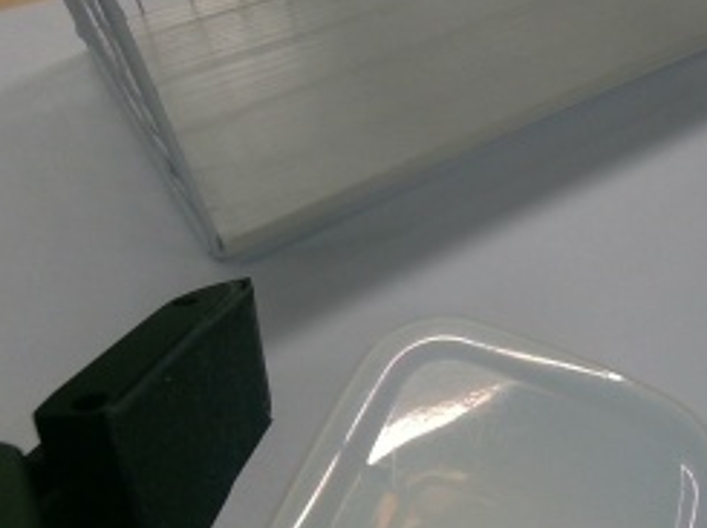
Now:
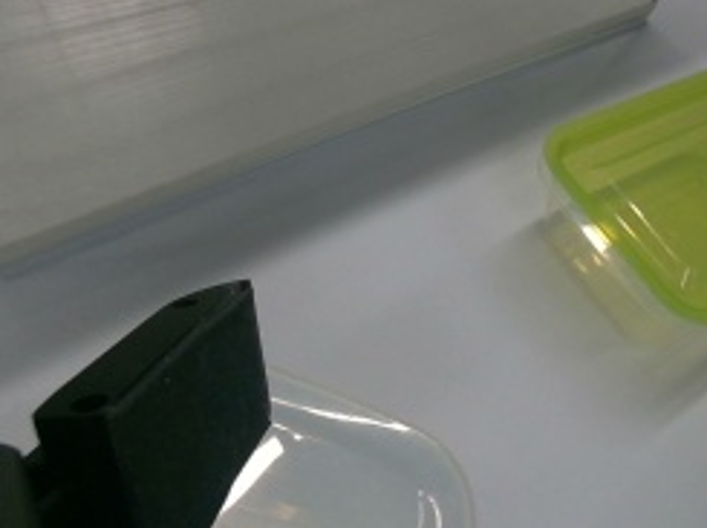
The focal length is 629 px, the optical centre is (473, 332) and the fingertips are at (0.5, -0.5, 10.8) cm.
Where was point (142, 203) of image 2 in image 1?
[354, 194]
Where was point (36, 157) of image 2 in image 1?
[264, 155]
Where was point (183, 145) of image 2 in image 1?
[383, 142]
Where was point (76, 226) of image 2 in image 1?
[302, 215]
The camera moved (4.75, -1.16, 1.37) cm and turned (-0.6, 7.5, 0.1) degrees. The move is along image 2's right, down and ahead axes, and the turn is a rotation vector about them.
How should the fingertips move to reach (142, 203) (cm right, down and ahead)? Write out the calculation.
In image 1: (354, 194)
Lens distortion: small
Corrected for the turn = (354, 194) rotated by (0.6, -7.5, -0.1) degrees = (265, 182)
Disparity in x = 265 − 142 = 123 px
Pixels from centre = 265 − 473 = -208 px
Depth = (focal length × move right − pixels from centre × move ahead) ÷ disparity = (629 × 4.75 − (-208) × 1.37) ÷ 123 = (2987.75 − (-284.96)) ÷ 123 = 3272.71 ÷ 123 = 26.6 cm
Right of the camera ≈ -14.1 cm
Down from the camera ≈ -5.5 cm
Offset = (right, down, depth) − fingertips = (-14.1, -5.5, 26.6) − (0.5, -0.5, 10.8) = (-14.6, -5.0, 15.8) cm
Between the fingers? no
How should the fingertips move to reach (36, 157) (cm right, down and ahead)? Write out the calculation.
In image 1: (264, 155)
Lens distortion: small
Corrected for the turn = (264, 155) rotated by (0.6, -7.5, -0.1) degrees = (167, 138)
Disparity in x = 167 − 36 = 131 px
Pixels from centre = 167 − 473 = -306 px
Depth = (focal length × move right − pixels from centre × move ahead) ÷ disparity = (629 × 4.75 − (-306) × 1.37) ÷ 131 = (2987.75 − (-419.22)) ÷ 131 = 3406.97 ÷ 131 = 26.0 cm
Right of the camera ≈ -18.3 cm
Down from the camera ≈ -7.3 cm
Offset = (right, down, depth) − fingertips = (-18.3, -7.3, 26.0) − (0.5, -0.5, 10.8) = (-18.8, -6.8, 15.2) cm
Between the fingers? no
